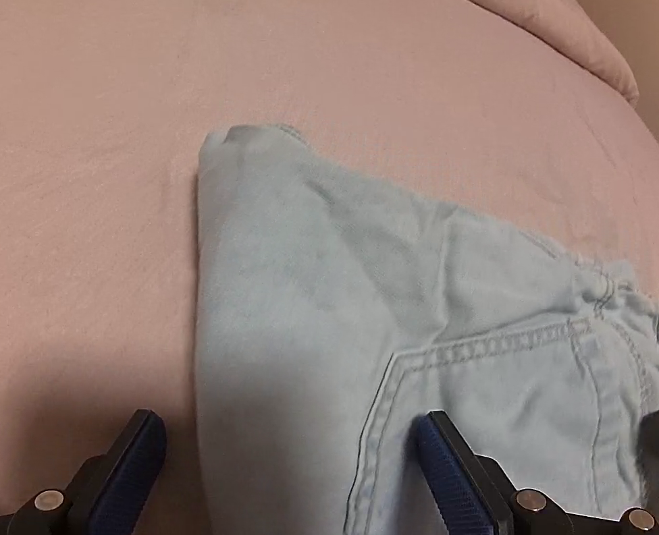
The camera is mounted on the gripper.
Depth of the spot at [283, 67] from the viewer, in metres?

0.205 m.

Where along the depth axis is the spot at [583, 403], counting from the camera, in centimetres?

15.2 cm.

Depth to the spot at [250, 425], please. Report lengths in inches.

3.9 in.

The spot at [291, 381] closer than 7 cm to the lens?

No.

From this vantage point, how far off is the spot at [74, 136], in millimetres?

132 mm.

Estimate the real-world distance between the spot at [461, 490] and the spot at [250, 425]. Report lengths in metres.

0.055 m.

